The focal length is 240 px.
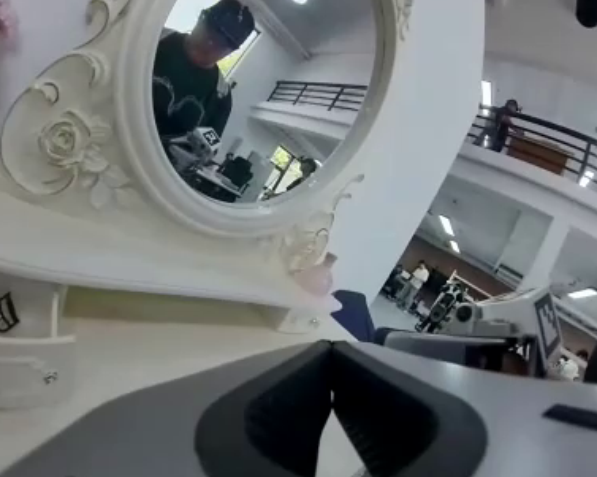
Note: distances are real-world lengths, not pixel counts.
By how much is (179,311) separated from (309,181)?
0.387m

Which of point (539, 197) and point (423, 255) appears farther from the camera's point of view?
point (423, 255)

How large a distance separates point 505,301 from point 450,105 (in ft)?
3.109

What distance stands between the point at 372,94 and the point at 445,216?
4.486 meters

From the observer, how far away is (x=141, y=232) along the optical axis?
348mm

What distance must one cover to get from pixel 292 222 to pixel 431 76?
633 mm

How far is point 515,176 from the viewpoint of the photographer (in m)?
2.096

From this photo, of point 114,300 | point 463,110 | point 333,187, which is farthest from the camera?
point 463,110

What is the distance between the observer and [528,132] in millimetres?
2127

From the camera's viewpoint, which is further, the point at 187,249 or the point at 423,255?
the point at 423,255

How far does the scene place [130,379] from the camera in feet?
0.760

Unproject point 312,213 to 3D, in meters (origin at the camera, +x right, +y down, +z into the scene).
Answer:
(0.033, -0.059, 0.551)

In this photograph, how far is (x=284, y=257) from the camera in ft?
1.881

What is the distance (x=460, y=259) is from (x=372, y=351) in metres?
5.489

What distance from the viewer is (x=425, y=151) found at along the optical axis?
2.628ft

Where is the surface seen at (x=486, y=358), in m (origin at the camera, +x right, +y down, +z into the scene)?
(0.136, 0.092, 0.135)

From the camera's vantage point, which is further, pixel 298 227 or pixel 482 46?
pixel 482 46

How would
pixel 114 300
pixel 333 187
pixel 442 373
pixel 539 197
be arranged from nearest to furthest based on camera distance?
pixel 442 373
pixel 114 300
pixel 333 187
pixel 539 197

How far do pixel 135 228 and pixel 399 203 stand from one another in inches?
33.02

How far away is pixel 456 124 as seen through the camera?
0.905 metres

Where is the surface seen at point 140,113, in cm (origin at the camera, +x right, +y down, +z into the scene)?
(-20.6, -15.6, 25.8)

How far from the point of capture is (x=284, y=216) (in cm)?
50.0

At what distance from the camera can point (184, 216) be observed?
1.211ft
